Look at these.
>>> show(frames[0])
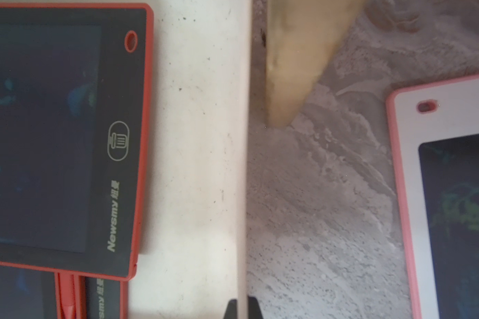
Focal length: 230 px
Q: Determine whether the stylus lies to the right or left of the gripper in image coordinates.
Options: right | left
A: left
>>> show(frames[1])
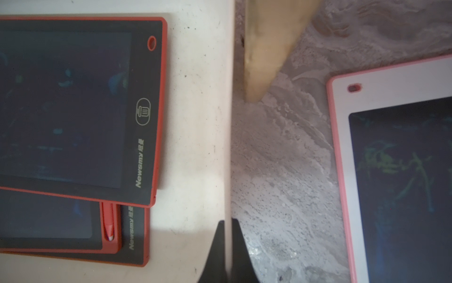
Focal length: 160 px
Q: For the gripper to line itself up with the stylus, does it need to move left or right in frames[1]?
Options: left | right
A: left
